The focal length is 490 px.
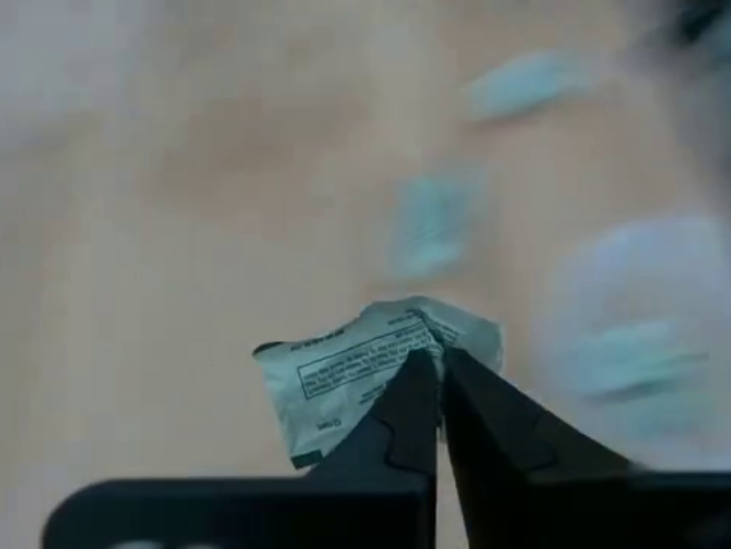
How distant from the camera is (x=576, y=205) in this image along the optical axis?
269mm

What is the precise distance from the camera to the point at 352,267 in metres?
0.24

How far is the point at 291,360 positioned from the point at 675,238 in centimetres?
25.2

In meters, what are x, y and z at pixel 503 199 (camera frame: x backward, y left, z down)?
(-0.265, -0.075, -0.041)

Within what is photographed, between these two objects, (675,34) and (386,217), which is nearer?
(386,217)

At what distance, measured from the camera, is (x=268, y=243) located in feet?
0.78

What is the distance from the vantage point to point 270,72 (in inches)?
11.13

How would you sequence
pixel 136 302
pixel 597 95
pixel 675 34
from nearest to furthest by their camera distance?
pixel 136 302
pixel 597 95
pixel 675 34

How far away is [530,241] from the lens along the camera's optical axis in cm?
25.5

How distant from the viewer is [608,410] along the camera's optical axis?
0.22 meters

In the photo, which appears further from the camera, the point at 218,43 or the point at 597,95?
the point at 597,95

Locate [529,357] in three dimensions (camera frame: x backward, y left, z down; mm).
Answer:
(-228, -77, 39)

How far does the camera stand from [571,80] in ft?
1.02

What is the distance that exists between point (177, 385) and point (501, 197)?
185 millimetres

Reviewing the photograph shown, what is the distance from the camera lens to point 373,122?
0.28 metres

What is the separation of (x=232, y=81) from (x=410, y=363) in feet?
0.77

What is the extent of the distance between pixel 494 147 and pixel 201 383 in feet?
0.65

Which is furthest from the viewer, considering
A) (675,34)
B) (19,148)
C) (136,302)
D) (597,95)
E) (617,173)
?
(675,34)

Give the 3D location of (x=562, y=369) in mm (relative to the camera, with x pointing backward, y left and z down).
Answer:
(-227, -93, 45)

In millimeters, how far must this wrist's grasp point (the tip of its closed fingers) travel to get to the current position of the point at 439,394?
22

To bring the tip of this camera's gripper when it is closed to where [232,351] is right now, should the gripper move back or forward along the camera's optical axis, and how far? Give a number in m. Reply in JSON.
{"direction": "forward", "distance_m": 0.105}

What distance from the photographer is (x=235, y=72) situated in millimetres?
279

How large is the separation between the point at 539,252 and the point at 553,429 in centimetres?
19.9

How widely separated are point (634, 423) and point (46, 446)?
247 mm

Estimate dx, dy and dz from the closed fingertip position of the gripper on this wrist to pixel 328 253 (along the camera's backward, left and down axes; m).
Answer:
(-0.130, 0.033, -0.030)

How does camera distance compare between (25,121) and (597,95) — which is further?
(597,95)

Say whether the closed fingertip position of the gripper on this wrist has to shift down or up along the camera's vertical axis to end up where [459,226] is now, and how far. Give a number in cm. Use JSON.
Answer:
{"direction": "up", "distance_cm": 4.5}
